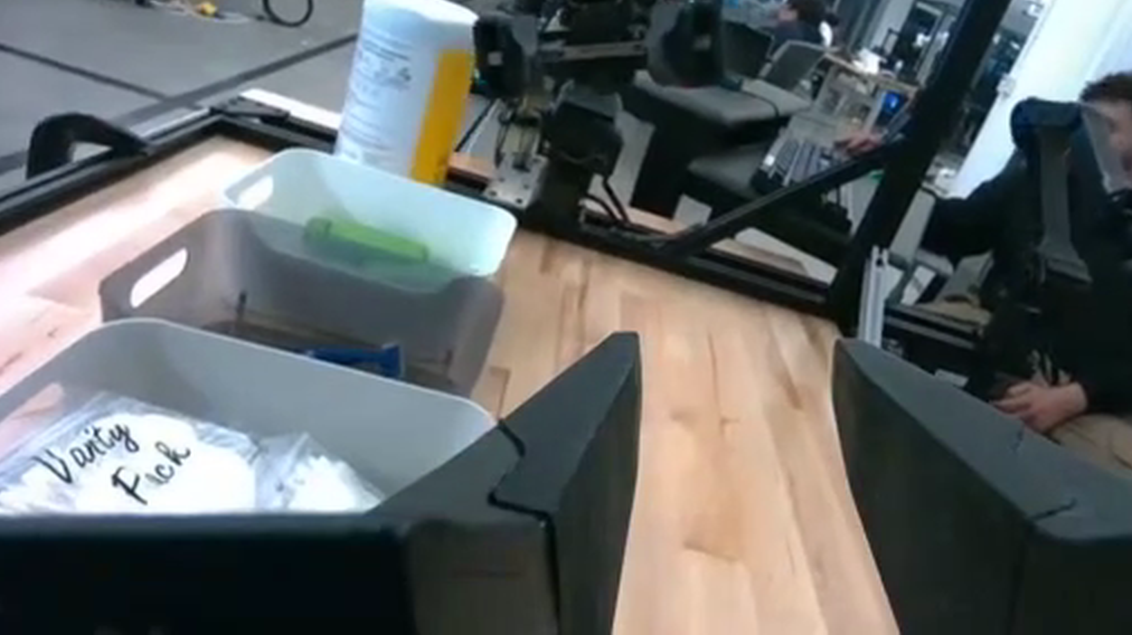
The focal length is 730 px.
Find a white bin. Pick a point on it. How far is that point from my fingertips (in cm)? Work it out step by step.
Where the fingertips would meet: pixel (740, 366), depth ≈ 11.0 cm
White bin: pixel (305, 186), depth ≈ 58.8 cm
Ahead = object depth − fingertip depth = 58.8 − 11.0 = 47.8 cm
Right of the fingertips ≈ -31.0 cm
Down from the fingertips ≈ -6.2 cm
Total distance = √(ahead² + right² + down²) = √(47.8² + (-31.0)² + (-6.2)²) = 57.3 cm
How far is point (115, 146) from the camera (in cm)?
61.7
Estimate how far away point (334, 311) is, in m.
0.477
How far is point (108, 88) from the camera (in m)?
2.682
